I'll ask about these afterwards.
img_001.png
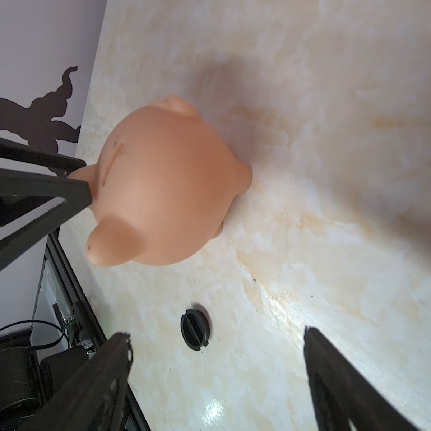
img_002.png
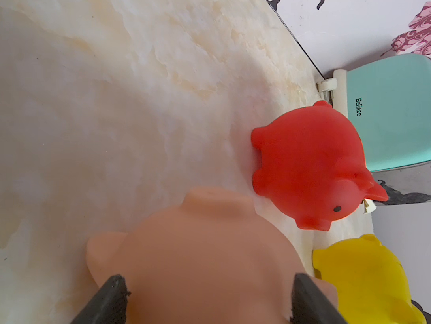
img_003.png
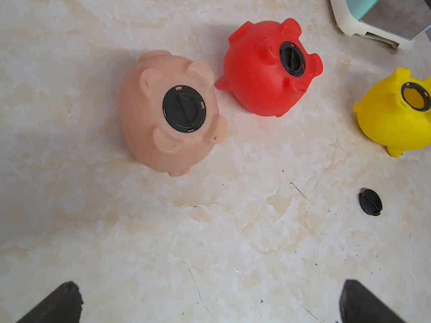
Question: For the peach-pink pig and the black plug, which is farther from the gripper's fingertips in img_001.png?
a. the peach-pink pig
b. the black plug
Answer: b. the black plug

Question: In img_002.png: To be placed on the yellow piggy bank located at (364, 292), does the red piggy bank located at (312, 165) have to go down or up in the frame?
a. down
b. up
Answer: a. down

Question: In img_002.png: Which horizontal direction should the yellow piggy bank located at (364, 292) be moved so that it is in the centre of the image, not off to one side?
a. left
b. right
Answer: a. left

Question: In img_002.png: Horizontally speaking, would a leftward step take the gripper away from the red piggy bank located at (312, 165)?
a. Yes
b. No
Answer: a. Yes

